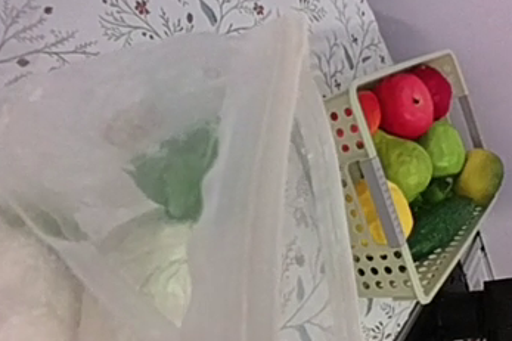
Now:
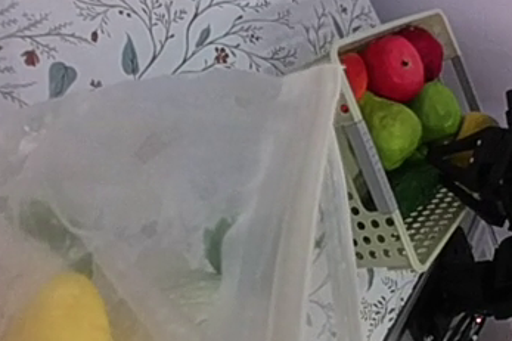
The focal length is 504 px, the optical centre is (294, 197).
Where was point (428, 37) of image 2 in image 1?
[438, 77]
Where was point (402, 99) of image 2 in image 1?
[412, 136]
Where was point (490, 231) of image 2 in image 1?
[485, 262]
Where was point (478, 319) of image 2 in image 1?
out of view
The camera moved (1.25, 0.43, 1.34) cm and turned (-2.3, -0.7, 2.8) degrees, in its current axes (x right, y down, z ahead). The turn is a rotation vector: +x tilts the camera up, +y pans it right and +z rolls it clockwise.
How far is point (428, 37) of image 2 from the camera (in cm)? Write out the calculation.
In image 1: (438, 77)
Lens distortion: too large to triangulate
Depth: about 55.2 cm
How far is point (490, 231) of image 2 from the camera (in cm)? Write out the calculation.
In image 1: (485, 262)
Lens distortion: too large to triangulate
Depth: about 76.7 cm
